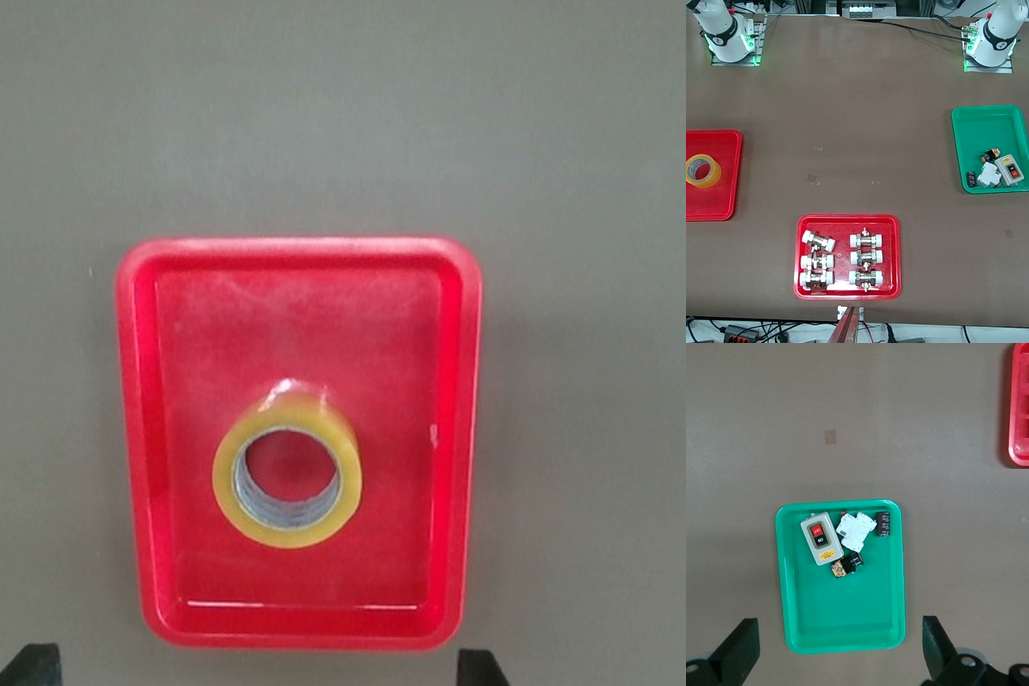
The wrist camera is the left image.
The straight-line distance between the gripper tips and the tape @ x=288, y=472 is 39.4 cm.
